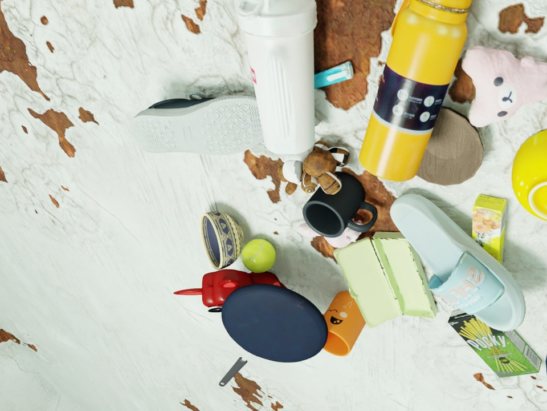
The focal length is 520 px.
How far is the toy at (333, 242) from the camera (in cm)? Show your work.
Opposite edges: (301, 235), (361, 233)
Actual size parallel to the image plane ≈ 9.8 cm
Apparent size = sqrt((361 - 301)^2 + (235 - 233)^2) = 60 px
Distance from the camera = focal length * actual size / apparent size = 520 * 9.8 / 60 = 84.9 cm
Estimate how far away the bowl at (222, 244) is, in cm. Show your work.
Opposite edges: (218, 211), (218, 269)
Actual size parallel to the image plane ≈ 11.3 cm
Apparent size = 269 - 211 = 58 px
Distance from the camera = focal length * actual size / apparent size = 520 * 11.3 / 58 = 101.3 cm
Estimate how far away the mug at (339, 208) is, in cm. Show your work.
Opposite edges: (312, 229), (361, 183)
Actual size parallel to the image plane ≈ 10.4 cm
Apparent size = sqrt((361 - 312)^2 + (229 - 183)^2) = 67 px
Distance from the camera = focal length * actual size / apparent size = 520 * 10.4 / 67 = 80.7 cm
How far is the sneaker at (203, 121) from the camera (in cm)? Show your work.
Opposite edges: (131, 131), (260, 123)
Actual size parallel to the image plane ≈ 20.4 cm
Apparent size = sqrt((260 - 131)^2 + (131 - 123)^2) = 129 px
Distance from the camera = focal length * actual size / apparent size = 520 * 20.4 / 129 = 82.2 cm
